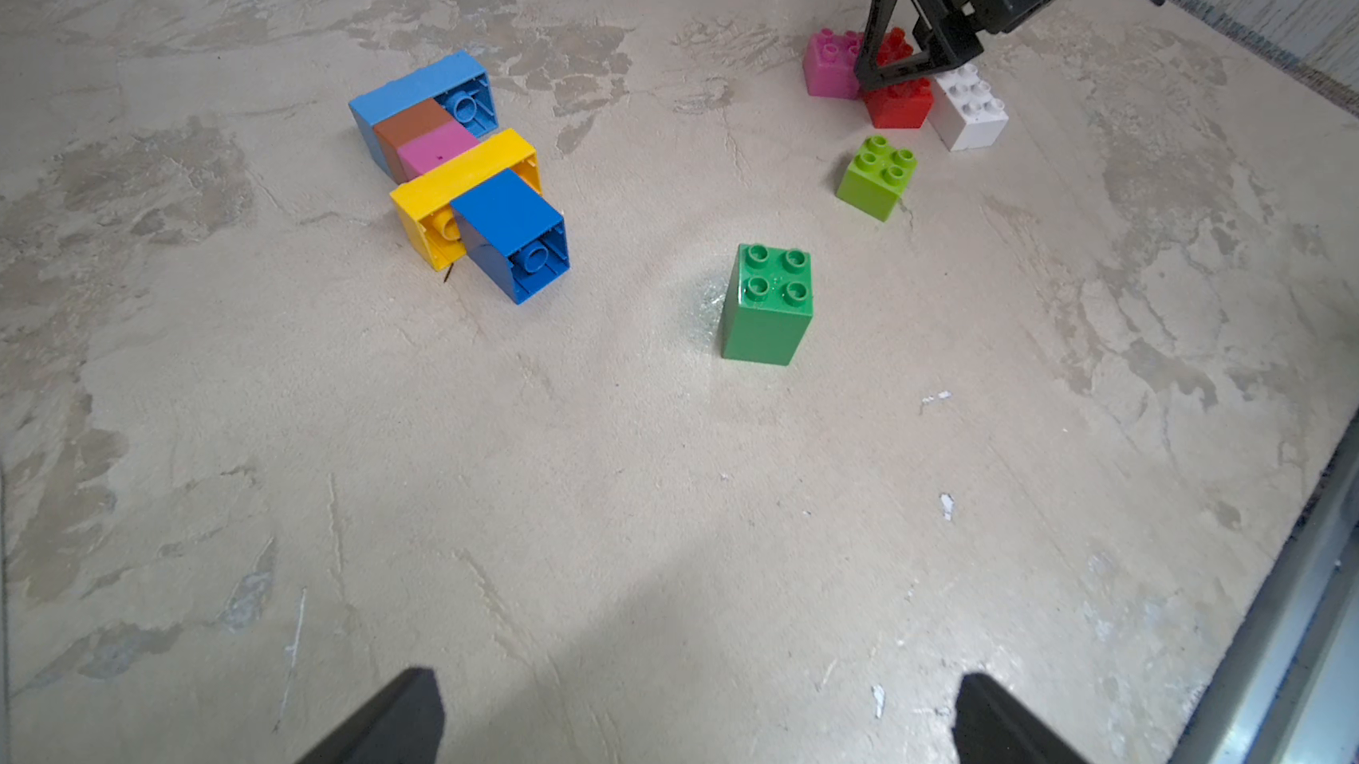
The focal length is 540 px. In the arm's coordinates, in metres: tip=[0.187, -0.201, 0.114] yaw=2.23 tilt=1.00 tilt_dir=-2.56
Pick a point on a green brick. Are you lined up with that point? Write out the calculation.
Green brick: at (767, 301)
Spot straight below the gripper: (672, 710)
Error right in the image ≈ 0.033 m
Error up in the image ≈ 0.135 m
Image right, in the arm's axes = (cos(yaw), sin(yaw)) = (cos(2.23), sin(2.23)) = (-0.612, 0.790)
Image up, in the arm's axes = (-sin(yaw), cos(yaw)) = (-0.790, -0.612)
Move = error right × image right + error up × image up = 0.033 × (-0.612, 0.790) + 0.135 × (-0.790, -0.612) = (-0.127, -0.057) m
Target = tip + move = (0.187, -0.201) + (-0.127, -0.057) = (0.060, -0.258) m
Length of the move = √((-0.127)² + (-0.057)²) = 0.139 m
Lined up (within 0.02 m)? 0.139 ≥ 0.02, so no
